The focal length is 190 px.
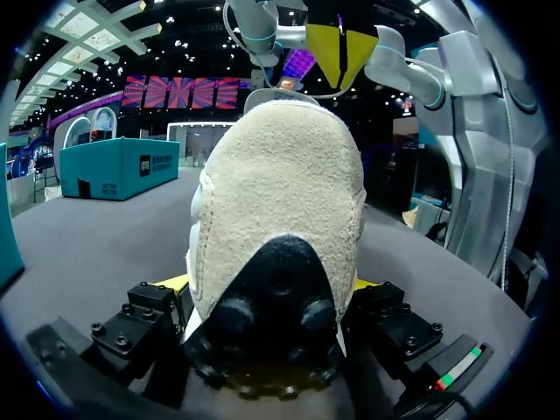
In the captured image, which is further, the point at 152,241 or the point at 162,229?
the point at 162,229

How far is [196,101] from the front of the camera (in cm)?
431.5

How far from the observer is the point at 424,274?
0.515ft

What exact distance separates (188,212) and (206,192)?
0.888 ft

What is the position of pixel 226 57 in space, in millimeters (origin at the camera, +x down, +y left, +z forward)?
(-4199, 1322, 3700)

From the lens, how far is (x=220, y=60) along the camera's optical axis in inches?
149.16

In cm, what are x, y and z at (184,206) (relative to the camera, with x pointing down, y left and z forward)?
(-0.5, 17.2, 32.6)

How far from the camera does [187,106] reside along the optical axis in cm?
428.7

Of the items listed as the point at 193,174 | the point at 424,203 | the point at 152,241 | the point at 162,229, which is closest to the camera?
the point at 152,241

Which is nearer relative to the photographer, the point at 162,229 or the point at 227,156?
the point at 227,156

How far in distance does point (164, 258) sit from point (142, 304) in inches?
4.68

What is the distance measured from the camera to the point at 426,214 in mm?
855

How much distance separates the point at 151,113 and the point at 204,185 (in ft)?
19.580

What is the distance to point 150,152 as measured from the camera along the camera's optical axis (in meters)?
0.411

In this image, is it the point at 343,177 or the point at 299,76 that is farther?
the point at 299,76

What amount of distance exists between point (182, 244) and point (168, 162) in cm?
47.1

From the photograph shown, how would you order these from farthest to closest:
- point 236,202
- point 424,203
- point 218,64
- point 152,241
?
point 218,64 → point 424,203 → point 152,241 → point 236,202

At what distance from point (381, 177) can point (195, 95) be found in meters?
5.584

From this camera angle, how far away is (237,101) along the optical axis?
183.83 inches

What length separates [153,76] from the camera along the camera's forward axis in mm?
3517

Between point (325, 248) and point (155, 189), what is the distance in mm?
520

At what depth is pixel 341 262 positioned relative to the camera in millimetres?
61

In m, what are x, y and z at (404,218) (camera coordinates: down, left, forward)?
(0.096, -1.428, 1.662)
